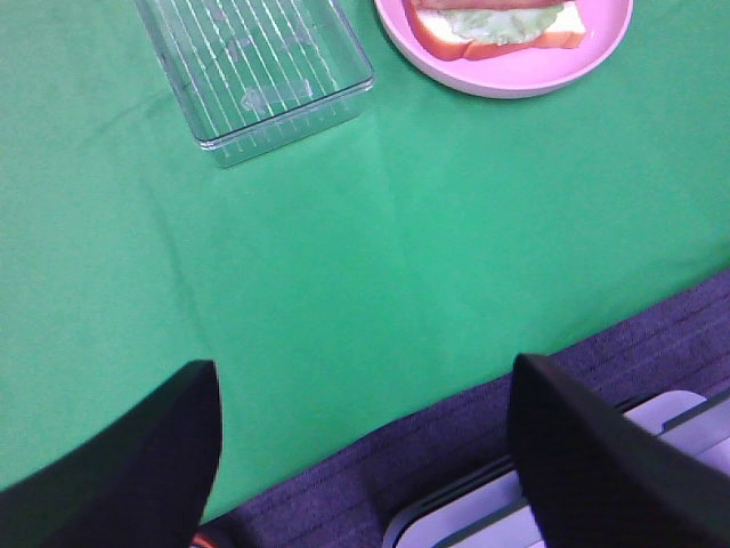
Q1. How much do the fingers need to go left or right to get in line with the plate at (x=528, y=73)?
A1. Right by 0.138 metres.

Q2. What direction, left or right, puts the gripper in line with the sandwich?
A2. Right.

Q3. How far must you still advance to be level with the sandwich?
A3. 0.370 metres.

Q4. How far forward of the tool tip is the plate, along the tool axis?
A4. 0.372 metres.

